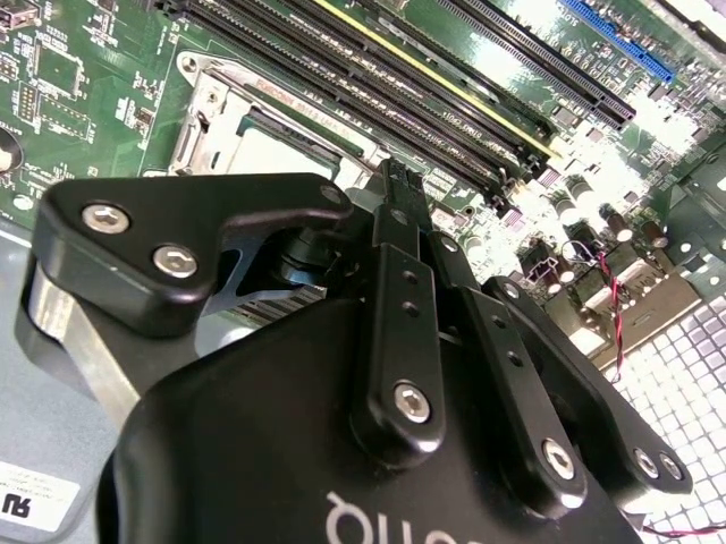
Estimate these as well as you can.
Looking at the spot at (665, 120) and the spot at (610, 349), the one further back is the spot at (610, 349).
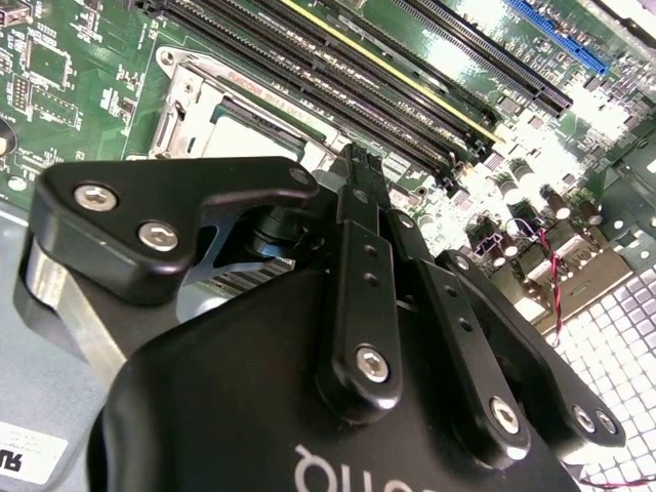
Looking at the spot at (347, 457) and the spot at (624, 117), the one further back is the spot at (624, 117).
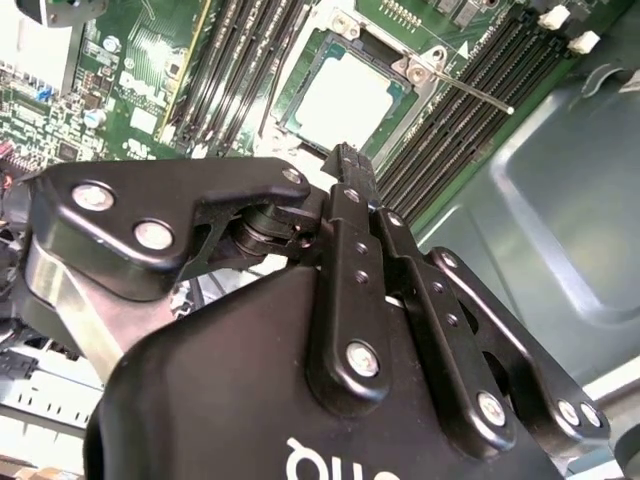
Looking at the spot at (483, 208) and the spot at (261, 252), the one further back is the spot at (483, 208).
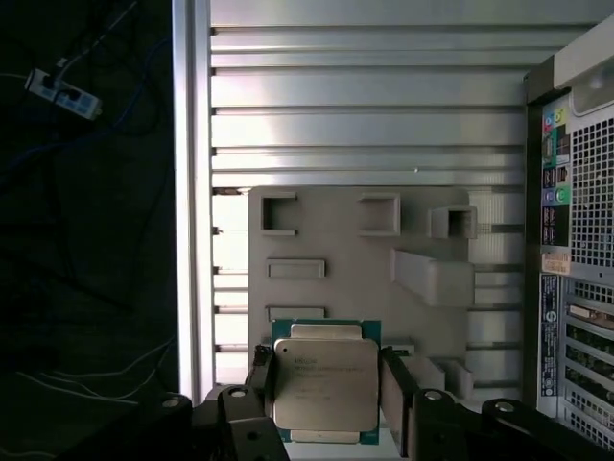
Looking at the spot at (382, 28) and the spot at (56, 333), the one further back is the spot at (56, 333).
